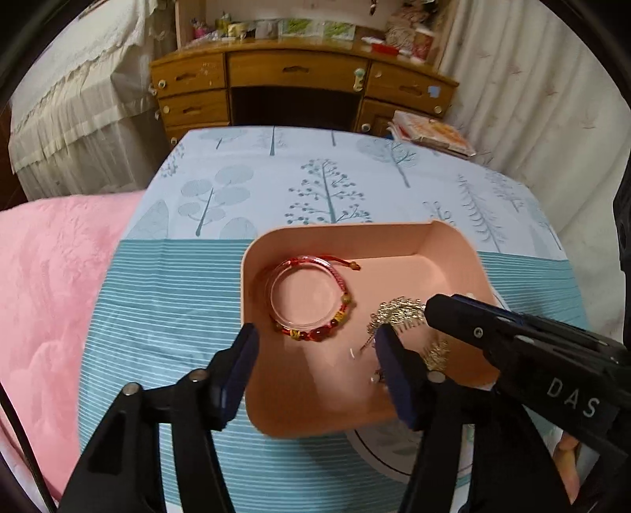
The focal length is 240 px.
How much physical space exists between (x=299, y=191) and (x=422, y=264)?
0.476ft

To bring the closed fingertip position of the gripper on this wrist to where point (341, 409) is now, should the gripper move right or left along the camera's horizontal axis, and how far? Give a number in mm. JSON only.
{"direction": "right", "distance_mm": 19}

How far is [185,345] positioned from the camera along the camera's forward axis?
0.516ft

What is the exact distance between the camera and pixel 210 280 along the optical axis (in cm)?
18.6

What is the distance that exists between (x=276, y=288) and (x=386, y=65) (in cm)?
86.3

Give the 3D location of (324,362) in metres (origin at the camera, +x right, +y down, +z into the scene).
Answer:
(0.007, 0.066, 0.159)

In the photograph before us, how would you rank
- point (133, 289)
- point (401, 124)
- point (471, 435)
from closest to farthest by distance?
point (471, 435), point (133, 289), point (401, 124)

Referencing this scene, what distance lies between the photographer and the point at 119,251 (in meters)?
0.190

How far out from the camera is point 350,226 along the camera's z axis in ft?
0.553

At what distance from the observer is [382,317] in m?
0.175

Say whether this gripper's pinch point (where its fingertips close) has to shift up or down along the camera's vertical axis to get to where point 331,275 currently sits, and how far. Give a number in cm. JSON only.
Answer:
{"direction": "up", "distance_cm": 2.9}

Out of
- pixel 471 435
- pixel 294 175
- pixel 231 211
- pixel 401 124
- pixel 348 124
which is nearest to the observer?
pixel 471 435

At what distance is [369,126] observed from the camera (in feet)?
2.680

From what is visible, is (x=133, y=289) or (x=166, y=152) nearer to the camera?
(x=133, y=289)

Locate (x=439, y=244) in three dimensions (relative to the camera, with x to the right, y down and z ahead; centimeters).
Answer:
(11.1, -2.1, 19.4)

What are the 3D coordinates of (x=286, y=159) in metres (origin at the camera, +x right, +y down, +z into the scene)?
(-0.034, -0.132, 0.274)

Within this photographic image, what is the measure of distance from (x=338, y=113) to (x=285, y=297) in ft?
3.315

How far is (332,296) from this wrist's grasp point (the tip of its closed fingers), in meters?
0.059

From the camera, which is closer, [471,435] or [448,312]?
[448,312]

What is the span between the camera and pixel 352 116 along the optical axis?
2.904ft

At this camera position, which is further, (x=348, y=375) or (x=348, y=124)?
(x=348, y=124)

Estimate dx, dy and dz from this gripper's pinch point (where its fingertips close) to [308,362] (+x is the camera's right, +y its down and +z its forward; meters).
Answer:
(-0.003, 0.031, 0.028)

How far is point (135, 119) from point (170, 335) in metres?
1.092

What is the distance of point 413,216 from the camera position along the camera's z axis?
9.62 inches

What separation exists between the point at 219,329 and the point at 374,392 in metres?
0.121

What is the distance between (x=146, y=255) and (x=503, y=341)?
0.884ft

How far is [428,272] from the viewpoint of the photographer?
0.207m
